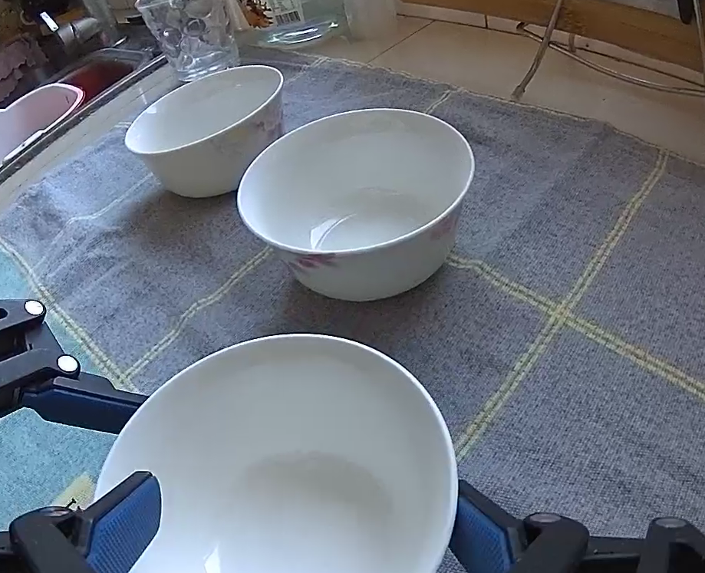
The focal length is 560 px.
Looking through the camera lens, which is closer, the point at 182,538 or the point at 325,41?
the point at 182,538

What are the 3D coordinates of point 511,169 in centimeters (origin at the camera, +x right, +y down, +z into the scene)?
(9.4, -7.1, 32.8)

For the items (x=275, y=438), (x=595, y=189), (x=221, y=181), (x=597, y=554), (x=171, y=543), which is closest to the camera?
(x=597, y=554)

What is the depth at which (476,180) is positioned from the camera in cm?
32.5

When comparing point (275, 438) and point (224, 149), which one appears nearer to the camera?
point (275, 438)

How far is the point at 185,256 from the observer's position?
0.327 meters

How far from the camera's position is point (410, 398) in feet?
0.506

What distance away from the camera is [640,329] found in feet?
0.779

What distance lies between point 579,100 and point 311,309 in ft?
0.826

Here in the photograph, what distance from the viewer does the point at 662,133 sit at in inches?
13.15

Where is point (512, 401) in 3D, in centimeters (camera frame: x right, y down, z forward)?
(6.6, 4.6, 22.6)

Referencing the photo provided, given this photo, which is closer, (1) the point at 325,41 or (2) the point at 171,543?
(2) the point at 171,543

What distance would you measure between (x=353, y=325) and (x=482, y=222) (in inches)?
3.67

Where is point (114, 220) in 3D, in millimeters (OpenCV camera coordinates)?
(-160, -48, 366)

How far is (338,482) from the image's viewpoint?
0.163 m

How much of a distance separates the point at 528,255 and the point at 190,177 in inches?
7.75

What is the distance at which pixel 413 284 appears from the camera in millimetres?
259

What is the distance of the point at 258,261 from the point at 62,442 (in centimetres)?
14.2

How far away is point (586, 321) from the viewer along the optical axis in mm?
246

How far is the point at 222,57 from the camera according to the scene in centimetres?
49.2

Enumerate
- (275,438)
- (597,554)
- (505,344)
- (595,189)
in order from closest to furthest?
(597,554) → (275,438) → (505,344) → (595,189)

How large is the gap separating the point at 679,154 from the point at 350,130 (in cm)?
20.9

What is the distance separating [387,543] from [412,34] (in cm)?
47.3
